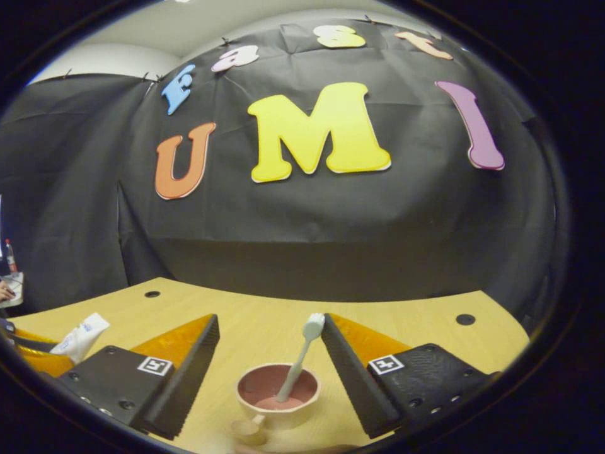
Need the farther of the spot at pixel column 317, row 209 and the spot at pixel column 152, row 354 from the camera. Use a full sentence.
Checking the spot at pixel column 317, row 209 against the spot at pixel column 152, row 354, the farther from the camera turns out to be the spot at pixel column 317, row 209.

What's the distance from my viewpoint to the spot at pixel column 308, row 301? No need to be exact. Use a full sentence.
The image puts the spot at pixel column 308, row 301 at a depth of 0.49 meters.

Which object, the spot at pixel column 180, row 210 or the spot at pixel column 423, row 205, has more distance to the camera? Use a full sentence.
Comparing the spot at pixel column 180, row 210 with the spot at pixel column 423, row 205, the object at greater depth is the spot at pixel column 180, row 210.

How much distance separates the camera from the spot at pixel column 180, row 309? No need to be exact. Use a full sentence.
The camera sees the spot at pixel column 180, row 309 at a depth of 0.40 meters.

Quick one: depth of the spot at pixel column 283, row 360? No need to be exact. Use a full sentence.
The distance between the lens and the spot at pixel column 283, row 360 is 0.25 meters.

